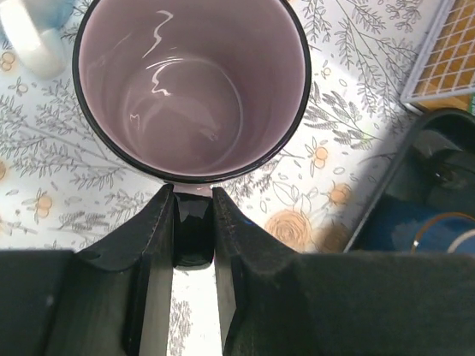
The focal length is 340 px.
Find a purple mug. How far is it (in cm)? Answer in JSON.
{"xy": [191, 62], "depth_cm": 16.8}
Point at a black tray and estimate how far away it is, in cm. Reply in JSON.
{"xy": [442, 129], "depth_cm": 28.1}
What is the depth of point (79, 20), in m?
0.25
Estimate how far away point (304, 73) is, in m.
0.12
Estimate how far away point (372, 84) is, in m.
0.28
